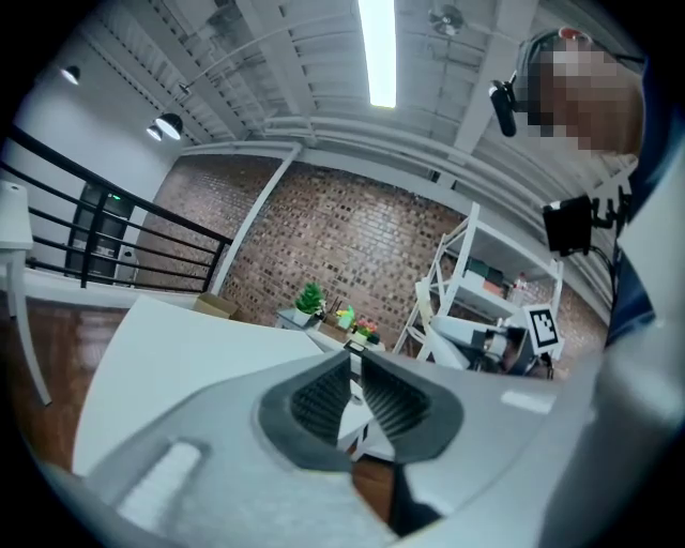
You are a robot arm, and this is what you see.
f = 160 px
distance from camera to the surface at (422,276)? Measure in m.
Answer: Maybe 1.5 meters.
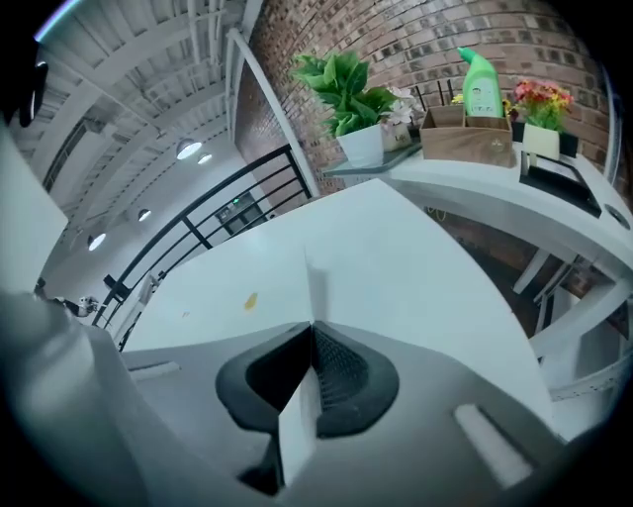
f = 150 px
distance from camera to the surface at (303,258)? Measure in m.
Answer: Maybe 0.2 meters.
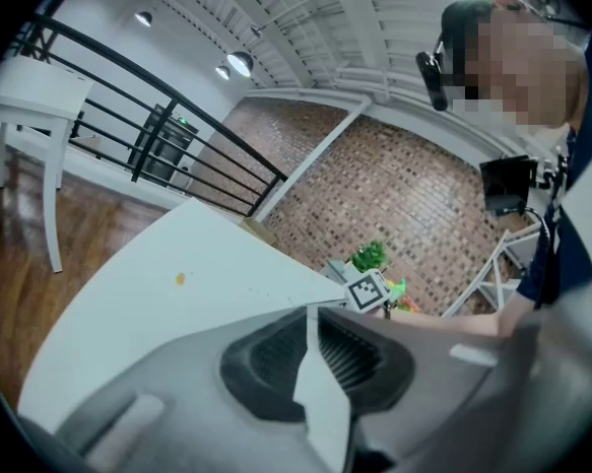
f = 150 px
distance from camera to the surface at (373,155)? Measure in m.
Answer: Maybe 1.5 meters.
